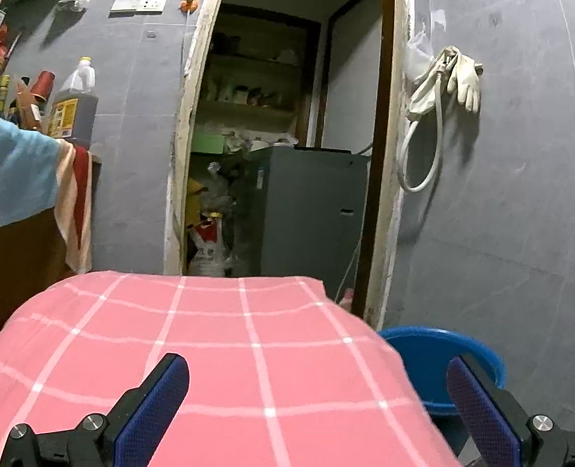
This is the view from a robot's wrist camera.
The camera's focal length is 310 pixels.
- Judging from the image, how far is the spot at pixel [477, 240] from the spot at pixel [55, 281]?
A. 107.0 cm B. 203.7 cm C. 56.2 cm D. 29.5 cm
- A
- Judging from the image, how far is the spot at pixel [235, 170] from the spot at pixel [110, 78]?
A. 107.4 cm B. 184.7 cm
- A
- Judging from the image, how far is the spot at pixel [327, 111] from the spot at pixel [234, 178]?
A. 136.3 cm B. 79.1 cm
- B
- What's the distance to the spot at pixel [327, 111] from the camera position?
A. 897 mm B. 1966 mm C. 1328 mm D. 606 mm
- B
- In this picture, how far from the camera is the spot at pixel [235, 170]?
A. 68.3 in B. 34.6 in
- A
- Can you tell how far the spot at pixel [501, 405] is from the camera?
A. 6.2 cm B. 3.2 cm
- A
